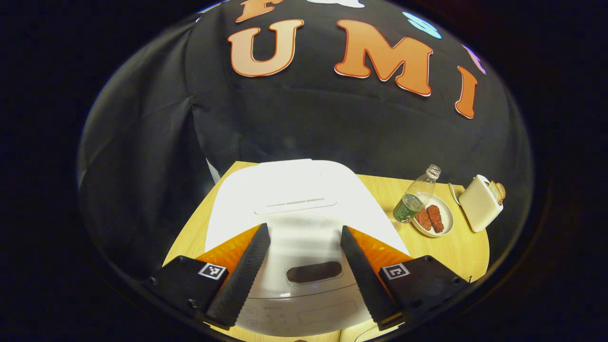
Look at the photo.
Query: What's the camera depth reading for the point at x=244, y=173 in centimeters? Tell me briefly.
Result: Depth: 24 centimetres.
Query: how far past the point at x=254, y=90 is the point at x=397, y=169, depth-wise
Answer in centimeters. Tell me briefly.
Result: About 8 centimetres further away.
Query: Determine whether the point at x=355, y=148 or the point at x=314, y=252 is closer to the camera. Answer in a sentence.
Result: That would be the point at x=314, y=252.
Query: What's the camera depth reading for the point at x=381, y=226 in centimeters? Tell me briefly.
Result: Roughly 15 centimetres from the viewpoint.
Query: How far does the point at x=276, y=120 lie from the point of view of this shot in centimeters? Answer in a sentence.
Result: It's roughly 56 centimetres from the lens.
Query: Give an estimate of the distance between the point at x=276, y=120 and the point at x=244, y=173. Answer in centimeters. Answer in a sentence.
Result: That's roughly 40 centimetres.
